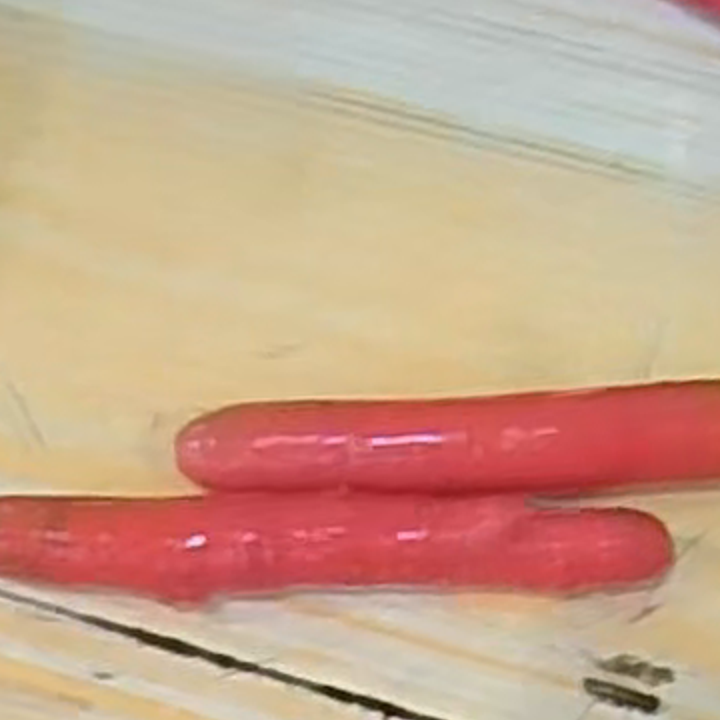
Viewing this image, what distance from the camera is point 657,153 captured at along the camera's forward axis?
0.605 meters

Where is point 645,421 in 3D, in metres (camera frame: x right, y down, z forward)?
(0.102, 0.022, 0.520)

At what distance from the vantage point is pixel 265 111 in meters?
0.642

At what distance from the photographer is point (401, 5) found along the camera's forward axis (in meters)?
0.660

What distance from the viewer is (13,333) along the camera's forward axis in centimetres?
59.1

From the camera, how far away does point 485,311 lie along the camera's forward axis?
0.580 meters

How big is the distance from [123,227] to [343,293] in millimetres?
96

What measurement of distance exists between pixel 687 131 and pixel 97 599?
11.90 inches

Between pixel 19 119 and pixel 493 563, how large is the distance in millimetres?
295

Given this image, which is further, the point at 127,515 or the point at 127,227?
the point at 127,227

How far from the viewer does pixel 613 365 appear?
56.0cm

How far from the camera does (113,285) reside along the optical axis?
1.972ft

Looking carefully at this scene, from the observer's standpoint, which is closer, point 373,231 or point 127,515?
point 127,515

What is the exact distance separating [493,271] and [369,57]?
125mm

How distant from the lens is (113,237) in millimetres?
612

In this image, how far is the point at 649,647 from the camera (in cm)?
50.4

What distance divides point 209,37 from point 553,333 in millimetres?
212

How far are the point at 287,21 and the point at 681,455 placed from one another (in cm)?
27.5

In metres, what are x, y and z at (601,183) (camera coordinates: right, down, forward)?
(0.099, -0.073, 0.603)

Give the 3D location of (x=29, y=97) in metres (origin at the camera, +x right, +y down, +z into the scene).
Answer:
(-0.139, -0.111, 0.649)
